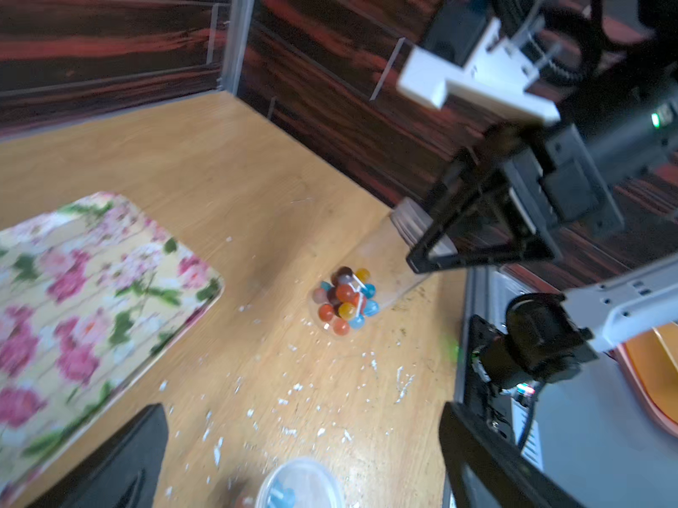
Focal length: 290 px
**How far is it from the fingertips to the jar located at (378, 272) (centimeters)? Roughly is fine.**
~15 centimeters

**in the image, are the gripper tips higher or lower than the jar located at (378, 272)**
lower

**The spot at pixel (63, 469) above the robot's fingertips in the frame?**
no

